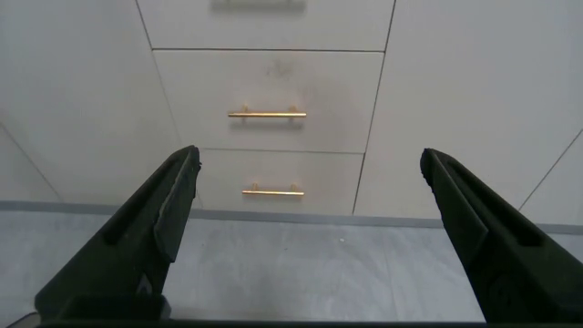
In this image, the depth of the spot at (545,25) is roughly 47.0 cm.
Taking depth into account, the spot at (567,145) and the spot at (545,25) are 30.2 cm apart.
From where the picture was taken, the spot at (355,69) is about 53.6 cm away.
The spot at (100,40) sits 52.5 cm from the camera.
